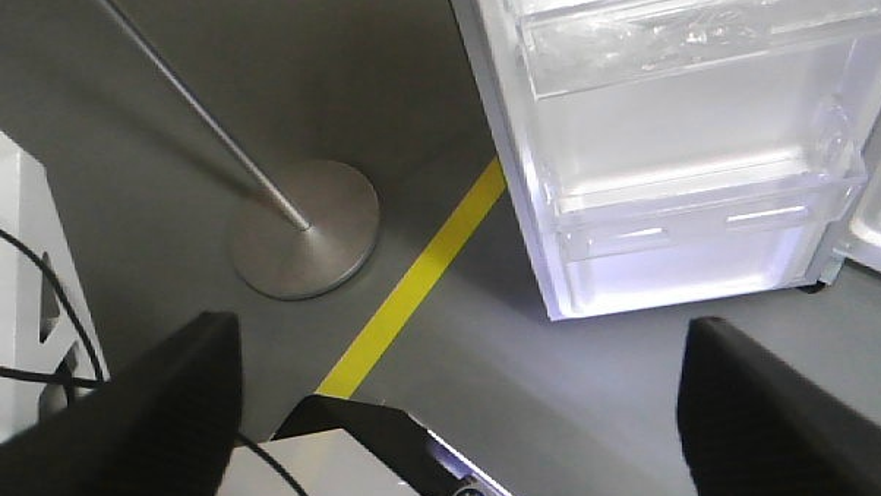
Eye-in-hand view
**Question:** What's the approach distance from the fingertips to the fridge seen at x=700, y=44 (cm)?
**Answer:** 36.4cm

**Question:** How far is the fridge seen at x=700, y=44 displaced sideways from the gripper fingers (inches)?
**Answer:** Right: 6.1in

